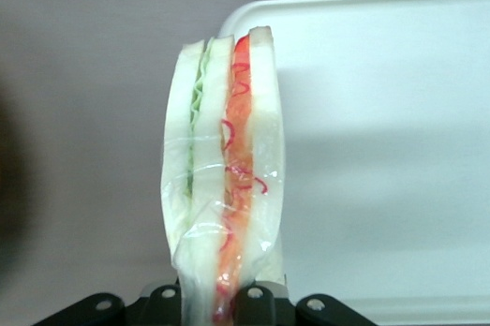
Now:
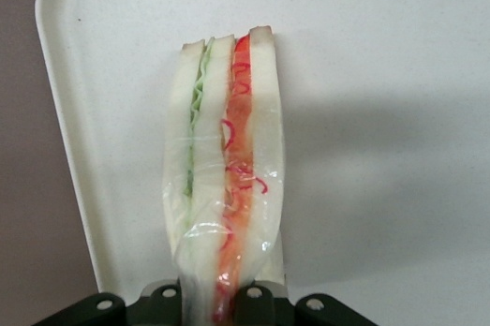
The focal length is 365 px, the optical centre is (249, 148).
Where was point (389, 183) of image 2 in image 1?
[456, 176]
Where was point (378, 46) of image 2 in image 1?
[456, 78]
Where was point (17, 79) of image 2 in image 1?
hidden
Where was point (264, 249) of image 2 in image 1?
moved
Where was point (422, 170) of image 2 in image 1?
[480, 169]
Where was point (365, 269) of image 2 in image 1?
[433, 241]
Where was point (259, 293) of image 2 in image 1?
on the gripper
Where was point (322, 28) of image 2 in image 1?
[418, 63]
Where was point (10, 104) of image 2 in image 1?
hidden
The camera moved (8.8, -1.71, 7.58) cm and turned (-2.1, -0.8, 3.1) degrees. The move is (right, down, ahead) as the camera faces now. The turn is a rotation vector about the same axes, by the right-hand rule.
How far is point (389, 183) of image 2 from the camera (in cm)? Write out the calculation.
Match in image 1: (456, 176)
Lens distortion: small
Without the rotation = (456, 176) rotated by (2.1, 0.8, -3.1) degrees = (463, 151)
Shift in x = 463 − 389 = 74 px
Pixels from centre = 463 − 249 = 214 px
Depth = (focal length × move right − pixels from centre × move ahead) / shift = (365 × 8.8 − 214 × 7.58) / 74 = (3212 − 1622.12) / 74 = 1589.88 / 74 = 21.5 cm
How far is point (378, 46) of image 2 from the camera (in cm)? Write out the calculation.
Match in image 1: (456, 78)
Lens distortion: small
Without the rotation = (456, 78) rotated by (2.1, 0.8, -3.1) degrees = (460, 52)
Shift in x = 460 − 378 = 82 px
Pixels from centre = 460 − 249 = 211 px
Depth = (focal length × move right − pixels from centre × move ahead) / shift = (365 × 8.8 − 211 × 7.58) / 82 = (3212 − 1599.38) / 82 = 1612.62 / 82 = 19.7 cm
